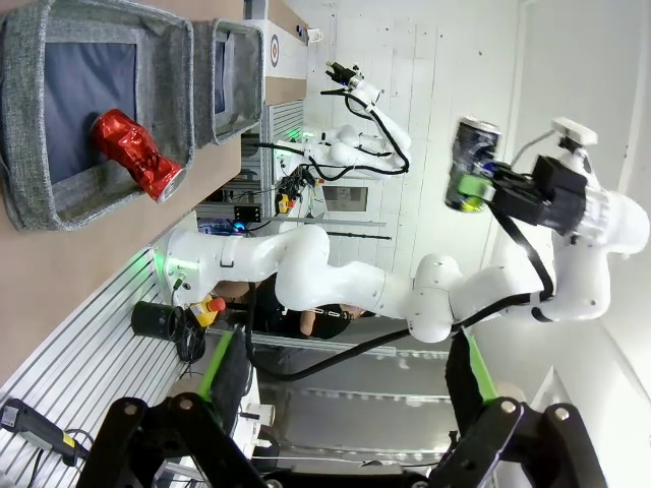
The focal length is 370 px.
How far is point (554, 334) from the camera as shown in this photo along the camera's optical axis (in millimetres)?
2432

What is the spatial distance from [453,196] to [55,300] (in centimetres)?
48.7

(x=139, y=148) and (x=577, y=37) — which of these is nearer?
(x=139, y=148)

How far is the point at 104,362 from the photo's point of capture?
61.6 centimetres

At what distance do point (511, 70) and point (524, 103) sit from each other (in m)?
0.382

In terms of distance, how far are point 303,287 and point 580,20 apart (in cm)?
289.1

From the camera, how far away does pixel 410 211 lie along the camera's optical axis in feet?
12.972

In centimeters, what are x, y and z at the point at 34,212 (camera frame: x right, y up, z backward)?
(-26.9, 3.2, -25.7)

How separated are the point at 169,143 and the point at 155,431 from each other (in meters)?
0.497

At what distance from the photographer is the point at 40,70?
20.0 centimetres

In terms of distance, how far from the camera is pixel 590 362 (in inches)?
75.81

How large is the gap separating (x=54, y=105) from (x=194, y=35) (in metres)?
0.280

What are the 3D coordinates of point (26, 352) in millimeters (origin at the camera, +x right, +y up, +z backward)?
(-323, -111, -286)

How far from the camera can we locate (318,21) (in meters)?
3.209

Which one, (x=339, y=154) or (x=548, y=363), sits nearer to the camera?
(x=339, y=154)

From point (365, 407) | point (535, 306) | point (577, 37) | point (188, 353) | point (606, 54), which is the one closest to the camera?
point (535, 306)

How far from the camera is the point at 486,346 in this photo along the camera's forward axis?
3.747m

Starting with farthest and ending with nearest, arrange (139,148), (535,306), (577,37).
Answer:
(577,37), (535,306), (139,148)

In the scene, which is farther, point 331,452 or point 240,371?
point 331,452

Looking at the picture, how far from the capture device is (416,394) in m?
3.281

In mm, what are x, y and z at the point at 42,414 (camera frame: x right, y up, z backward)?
(-466, -269, -420)

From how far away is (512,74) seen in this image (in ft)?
10.277

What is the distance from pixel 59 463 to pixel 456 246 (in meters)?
4.090
